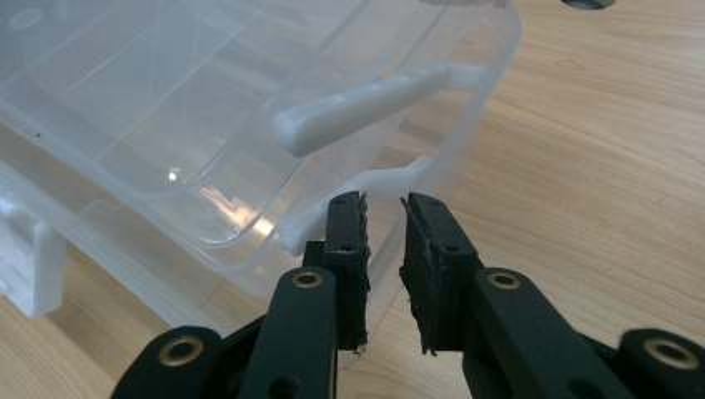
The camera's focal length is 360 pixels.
The z-distance from the camera to the point at (135,75) is 11.5 inches.
The distance from the camera to the point at (248,70) minus the distance to the point at (278,218) comes out to 2.3 inches.
The distance between the lens and the point at (541,60) is 11.2 inches.
The distance between the lens and the point at (120,300) is 8.5 inches.
